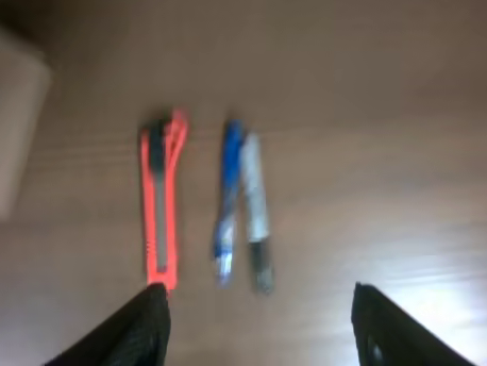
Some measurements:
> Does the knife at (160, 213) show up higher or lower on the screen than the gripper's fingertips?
higher
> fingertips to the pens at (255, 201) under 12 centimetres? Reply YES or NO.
NO
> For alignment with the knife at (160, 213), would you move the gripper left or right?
left
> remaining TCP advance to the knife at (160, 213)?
19.1 centimetres
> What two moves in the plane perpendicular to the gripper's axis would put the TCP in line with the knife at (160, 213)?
9.2 centimetres to the left, 8.8 centimetres down
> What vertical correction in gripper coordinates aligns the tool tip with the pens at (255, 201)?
8.0 centimetres down
